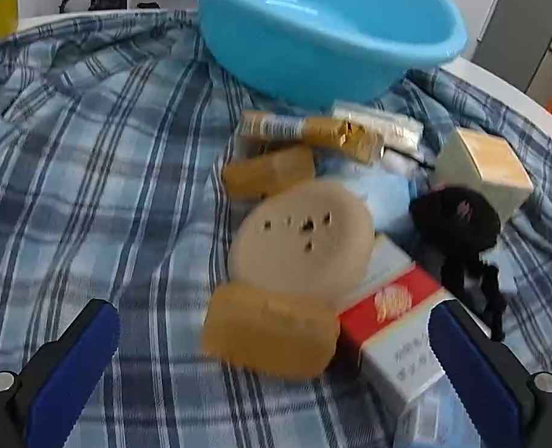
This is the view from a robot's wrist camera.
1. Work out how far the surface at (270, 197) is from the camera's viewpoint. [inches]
8.3 in.
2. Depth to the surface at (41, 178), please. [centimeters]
20.9 cm.
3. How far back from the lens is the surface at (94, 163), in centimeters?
23.4 cm.
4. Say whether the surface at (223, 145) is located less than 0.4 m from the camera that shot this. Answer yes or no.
Yes.
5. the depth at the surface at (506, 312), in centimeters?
22.5 cm.
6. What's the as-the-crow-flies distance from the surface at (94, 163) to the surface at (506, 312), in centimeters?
30.8 cm.
